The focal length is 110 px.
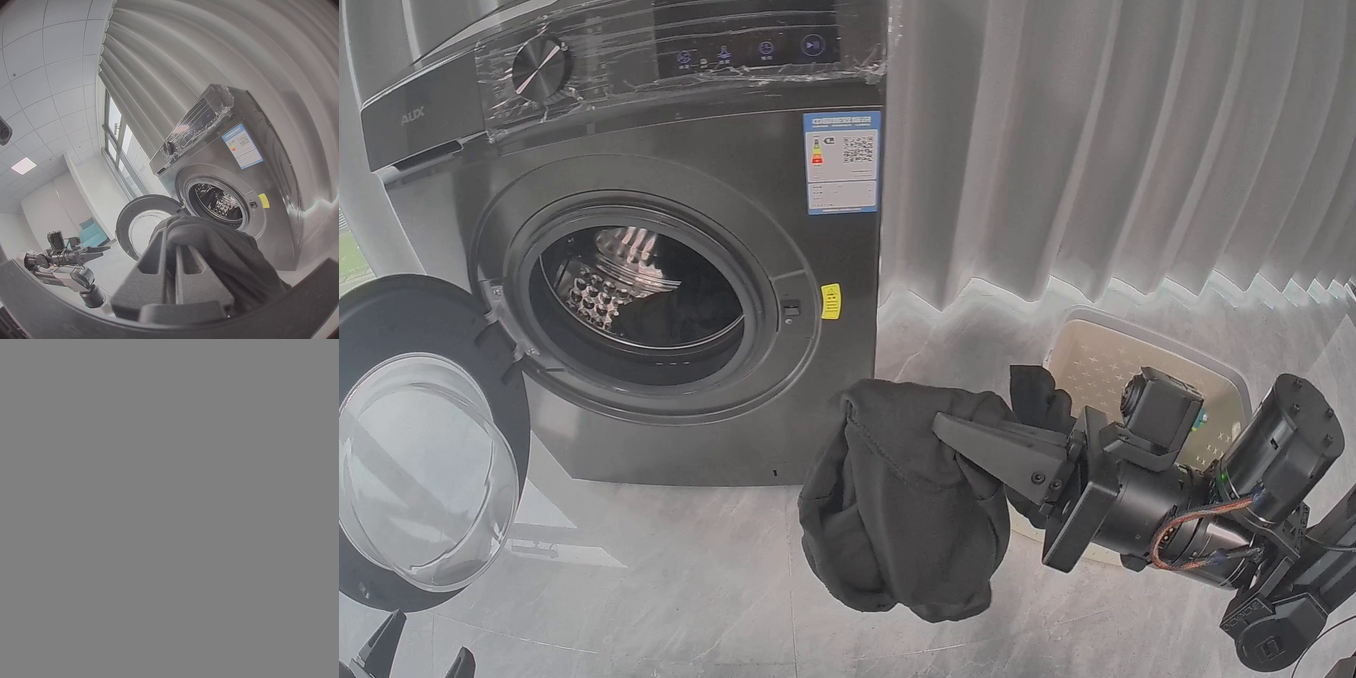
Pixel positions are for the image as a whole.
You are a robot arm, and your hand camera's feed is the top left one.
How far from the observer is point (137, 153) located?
7.798ft

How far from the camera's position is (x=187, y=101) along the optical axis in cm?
78.6

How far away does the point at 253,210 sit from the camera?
0.318 metres

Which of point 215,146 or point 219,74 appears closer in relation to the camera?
point 215,146

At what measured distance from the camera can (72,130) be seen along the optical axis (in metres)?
2.228

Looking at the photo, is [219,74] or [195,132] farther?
[219,74]

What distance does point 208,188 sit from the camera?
2.756 feet

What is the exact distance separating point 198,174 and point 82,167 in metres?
4.450

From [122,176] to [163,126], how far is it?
3.281 metres

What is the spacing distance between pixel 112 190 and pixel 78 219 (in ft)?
5.152

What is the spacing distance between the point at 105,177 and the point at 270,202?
4.327m

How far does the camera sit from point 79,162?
343.7cm

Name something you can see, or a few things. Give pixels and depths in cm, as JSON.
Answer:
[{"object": "teal sofa", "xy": [91, 233], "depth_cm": 281.7}]

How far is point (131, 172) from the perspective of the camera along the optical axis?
2878mm

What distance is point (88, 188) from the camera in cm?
335.7

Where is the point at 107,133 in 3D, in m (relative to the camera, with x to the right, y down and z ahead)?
(-1.716, -0.990, 2.863)

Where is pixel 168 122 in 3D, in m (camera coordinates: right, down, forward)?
(-0.009, -0.419, 0.991)

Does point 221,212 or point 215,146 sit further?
point 221,212
